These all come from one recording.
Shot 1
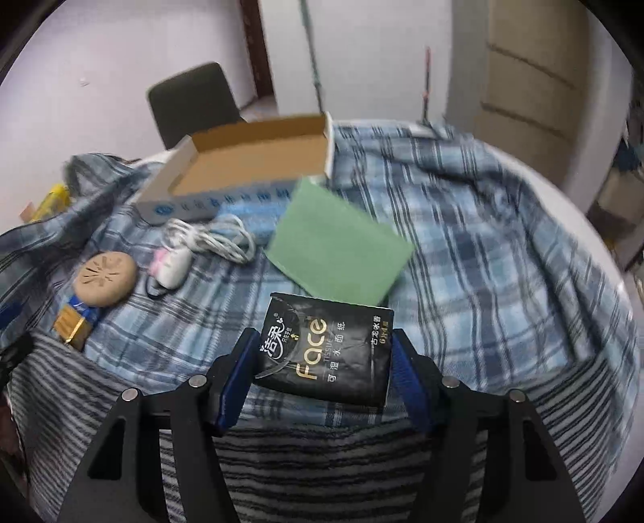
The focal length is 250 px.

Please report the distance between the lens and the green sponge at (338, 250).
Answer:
165 millimeters
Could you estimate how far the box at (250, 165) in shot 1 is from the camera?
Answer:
316 millimeters
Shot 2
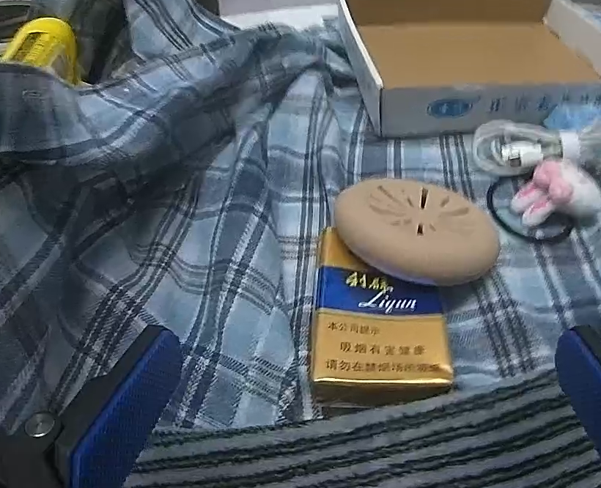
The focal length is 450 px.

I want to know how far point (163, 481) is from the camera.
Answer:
130 millimeters
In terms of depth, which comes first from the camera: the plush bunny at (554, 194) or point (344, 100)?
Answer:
The plush bunny at (554, 194)
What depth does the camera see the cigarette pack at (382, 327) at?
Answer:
178 millimeters
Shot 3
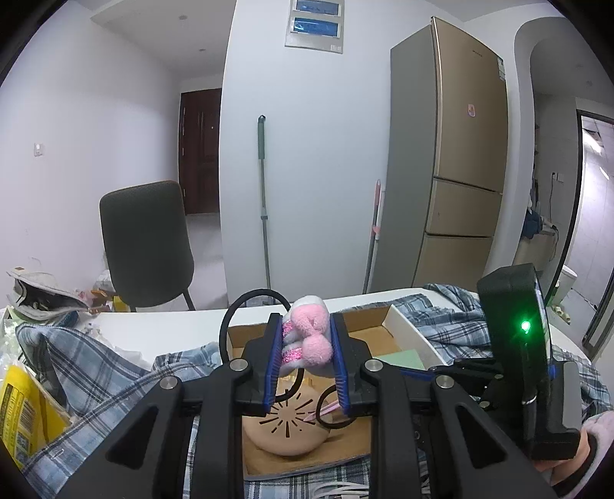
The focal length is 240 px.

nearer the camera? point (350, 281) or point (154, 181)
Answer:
Point (350, 281)
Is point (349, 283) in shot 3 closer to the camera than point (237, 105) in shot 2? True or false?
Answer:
False
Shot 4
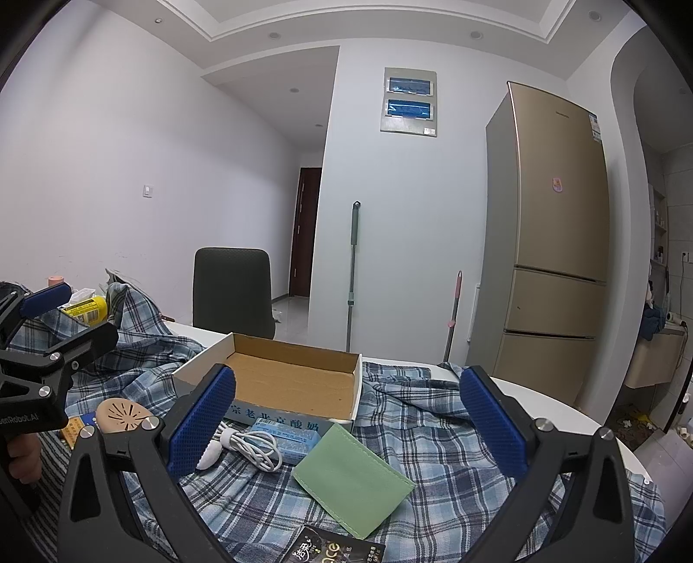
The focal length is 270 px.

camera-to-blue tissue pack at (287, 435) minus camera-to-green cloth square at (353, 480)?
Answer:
65 millimeters
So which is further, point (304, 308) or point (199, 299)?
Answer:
Point (304, 308)
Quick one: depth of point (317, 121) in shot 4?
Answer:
2839 millimeters
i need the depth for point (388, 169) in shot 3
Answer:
1258 millimeters
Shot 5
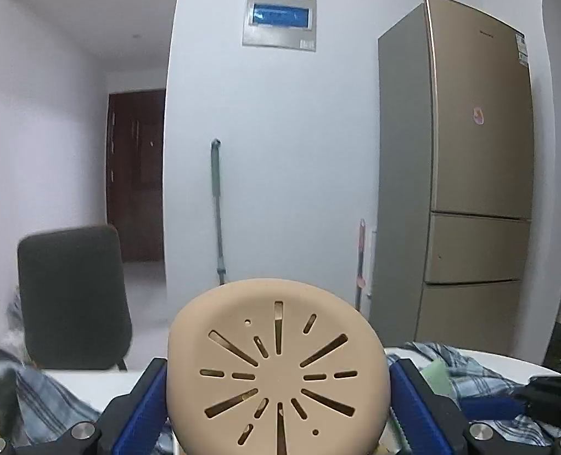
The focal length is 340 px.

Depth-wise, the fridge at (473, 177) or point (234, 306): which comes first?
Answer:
Point (234, 306)
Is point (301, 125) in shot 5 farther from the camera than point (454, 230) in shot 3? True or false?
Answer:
True
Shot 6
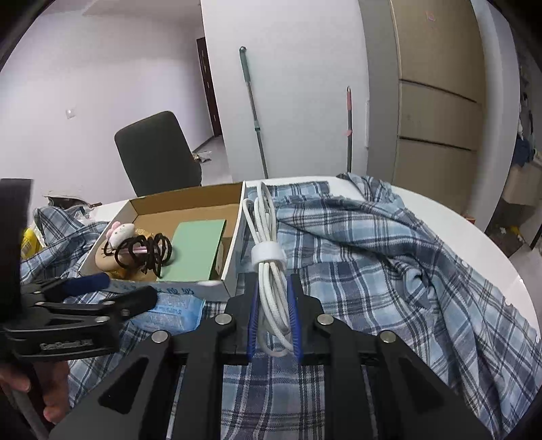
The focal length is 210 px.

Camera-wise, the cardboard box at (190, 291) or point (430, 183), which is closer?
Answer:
The cardboard box at (190, 291)
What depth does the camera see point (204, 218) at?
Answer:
326 millimeters
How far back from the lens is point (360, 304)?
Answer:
185 millimeters
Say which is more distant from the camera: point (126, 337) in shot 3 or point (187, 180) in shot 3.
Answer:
Point (187, 180) in shot 3
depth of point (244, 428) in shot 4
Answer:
277 millimeters
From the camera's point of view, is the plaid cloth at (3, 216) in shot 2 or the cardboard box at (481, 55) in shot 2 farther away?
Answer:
The cardboard box
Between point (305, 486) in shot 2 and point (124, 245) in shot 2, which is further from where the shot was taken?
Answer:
Point (124, 245) in shot 2
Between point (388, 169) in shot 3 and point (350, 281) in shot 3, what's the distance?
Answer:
767 millimeters
